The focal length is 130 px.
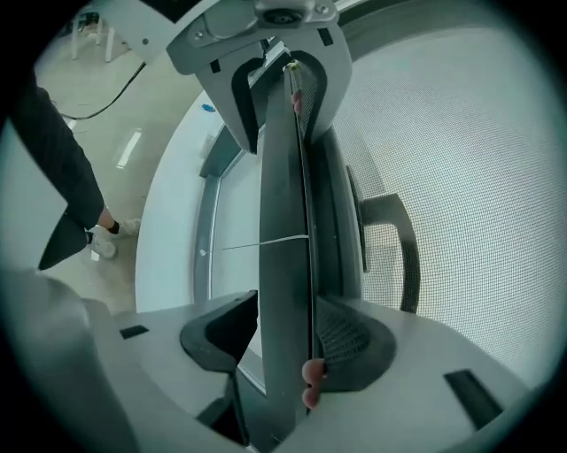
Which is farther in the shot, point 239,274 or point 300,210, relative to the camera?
point 239,274

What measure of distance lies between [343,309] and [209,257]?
2.304 ft

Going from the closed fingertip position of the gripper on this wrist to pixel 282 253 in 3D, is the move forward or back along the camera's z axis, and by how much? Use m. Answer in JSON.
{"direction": "forward", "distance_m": 0.029}

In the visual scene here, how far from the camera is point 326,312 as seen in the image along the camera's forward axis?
9.0 cm

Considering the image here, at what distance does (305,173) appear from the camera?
5.21 inches

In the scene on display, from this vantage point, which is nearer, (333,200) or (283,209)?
(333,200)

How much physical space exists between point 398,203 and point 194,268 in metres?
0.78

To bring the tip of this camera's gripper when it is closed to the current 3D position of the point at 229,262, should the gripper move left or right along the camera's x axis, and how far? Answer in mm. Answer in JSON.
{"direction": "left", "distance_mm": 221}

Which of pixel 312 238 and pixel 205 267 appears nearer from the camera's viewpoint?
pixel 312 238

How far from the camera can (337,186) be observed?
0.12 m

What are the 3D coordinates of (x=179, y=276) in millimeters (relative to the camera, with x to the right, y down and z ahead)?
(-537, 246, 544)

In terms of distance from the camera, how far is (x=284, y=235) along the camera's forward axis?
136 mm

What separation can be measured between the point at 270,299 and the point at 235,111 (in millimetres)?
187

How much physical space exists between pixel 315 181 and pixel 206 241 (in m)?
0.67

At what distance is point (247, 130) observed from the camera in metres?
0.10

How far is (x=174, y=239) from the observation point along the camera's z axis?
558mm

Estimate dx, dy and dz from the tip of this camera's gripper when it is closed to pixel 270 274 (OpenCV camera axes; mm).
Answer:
(-11, -1, 37)

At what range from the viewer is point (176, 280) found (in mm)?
530

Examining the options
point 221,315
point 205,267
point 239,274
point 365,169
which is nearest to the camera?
point 221,315

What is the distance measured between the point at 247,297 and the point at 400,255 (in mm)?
134

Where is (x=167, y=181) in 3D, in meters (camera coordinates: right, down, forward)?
(-0.636, -0.246, 0.558)

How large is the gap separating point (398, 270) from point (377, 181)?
0.10 meters

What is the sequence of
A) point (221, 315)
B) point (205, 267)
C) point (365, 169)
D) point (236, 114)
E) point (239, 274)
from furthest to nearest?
point (205, 267) → point (239, 274) → point (365, 169) → point (236, 114) → point (221, 315)

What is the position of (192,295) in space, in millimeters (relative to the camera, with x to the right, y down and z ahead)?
(-484, 353, 563)

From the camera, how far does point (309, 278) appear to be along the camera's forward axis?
11.3cm

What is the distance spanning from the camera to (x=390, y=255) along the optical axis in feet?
0.34

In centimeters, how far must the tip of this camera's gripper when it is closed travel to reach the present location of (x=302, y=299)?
2.6
